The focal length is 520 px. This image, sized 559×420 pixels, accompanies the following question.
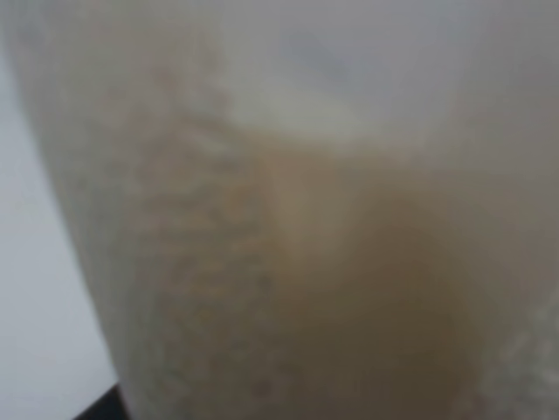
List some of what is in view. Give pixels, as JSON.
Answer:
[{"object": "bottle", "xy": [288, 220]}]

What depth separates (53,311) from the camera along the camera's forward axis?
220 mm
